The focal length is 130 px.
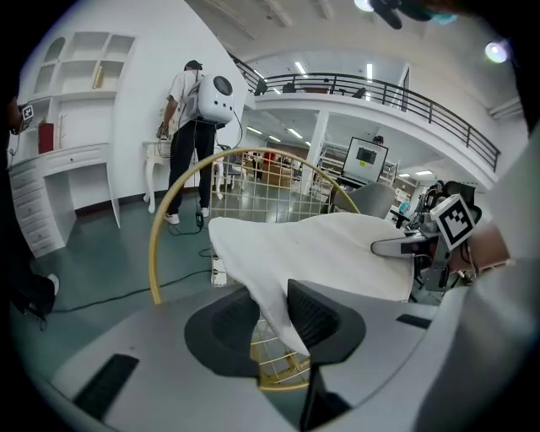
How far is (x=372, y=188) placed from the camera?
0.714m

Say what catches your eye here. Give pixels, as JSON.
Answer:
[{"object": "fabric", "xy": [278, 308]}, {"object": "white backpack", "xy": [198, 109]}]

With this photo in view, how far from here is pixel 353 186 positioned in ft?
4.056

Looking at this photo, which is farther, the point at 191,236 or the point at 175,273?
the point at 191,236

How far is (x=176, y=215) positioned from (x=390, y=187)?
173.1 centimetres

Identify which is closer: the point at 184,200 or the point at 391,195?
the point at 391,195

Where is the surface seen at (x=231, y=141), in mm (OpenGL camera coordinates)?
(-691, 1388, -1912)

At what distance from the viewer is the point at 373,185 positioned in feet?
2.298

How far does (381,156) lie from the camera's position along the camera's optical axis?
3.291 ft

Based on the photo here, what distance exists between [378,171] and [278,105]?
318.2 centimetres

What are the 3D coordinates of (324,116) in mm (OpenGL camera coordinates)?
(1175, 2413, -2281)

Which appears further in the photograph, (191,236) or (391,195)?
(191,236)

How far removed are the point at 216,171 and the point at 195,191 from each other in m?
0.456

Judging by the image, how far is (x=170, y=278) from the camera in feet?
1.988

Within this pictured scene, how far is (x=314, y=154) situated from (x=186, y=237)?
2953 mm

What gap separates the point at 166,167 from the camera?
4.227ft

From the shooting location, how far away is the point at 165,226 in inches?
38.84

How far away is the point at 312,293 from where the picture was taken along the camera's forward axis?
79 millimetres
